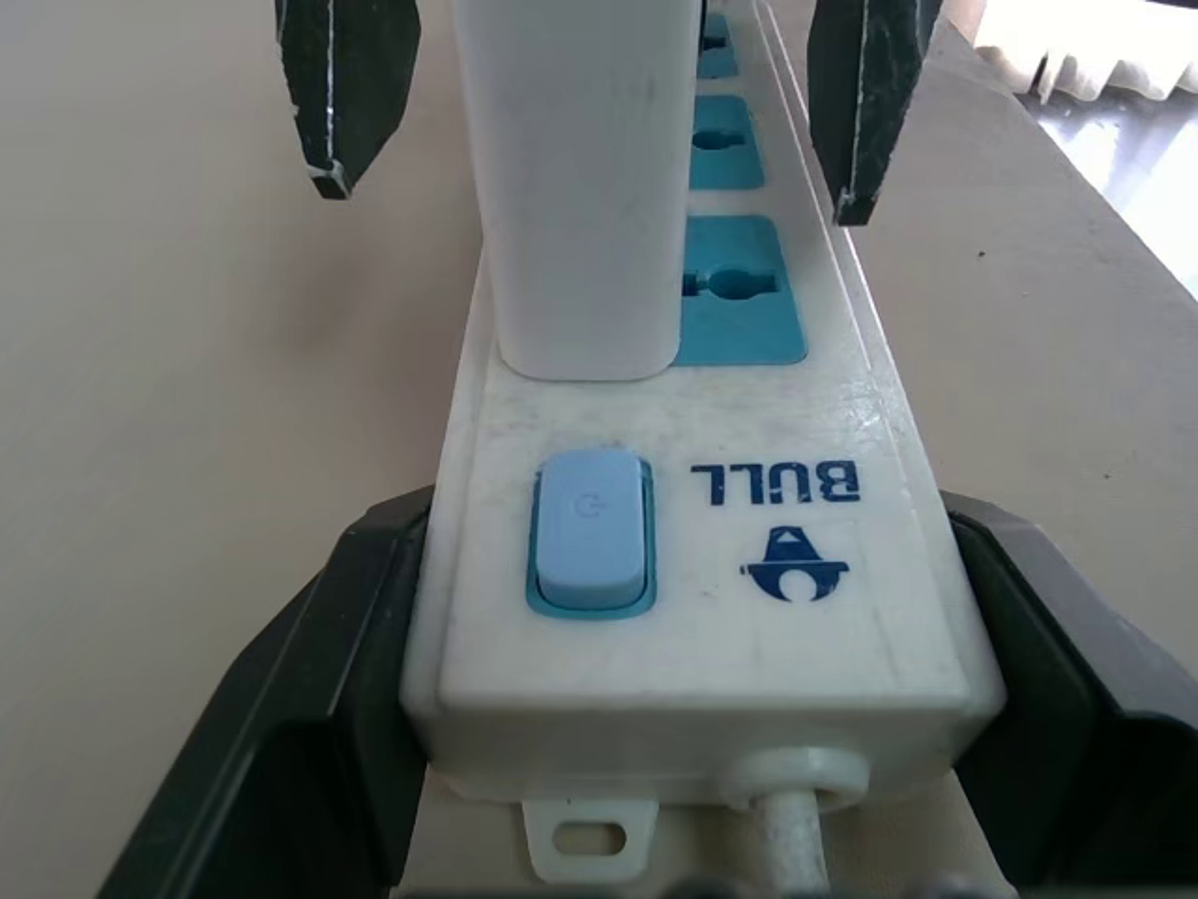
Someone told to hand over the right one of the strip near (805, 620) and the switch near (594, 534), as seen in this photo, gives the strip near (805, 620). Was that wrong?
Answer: no
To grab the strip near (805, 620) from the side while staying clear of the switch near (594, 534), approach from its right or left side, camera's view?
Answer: right
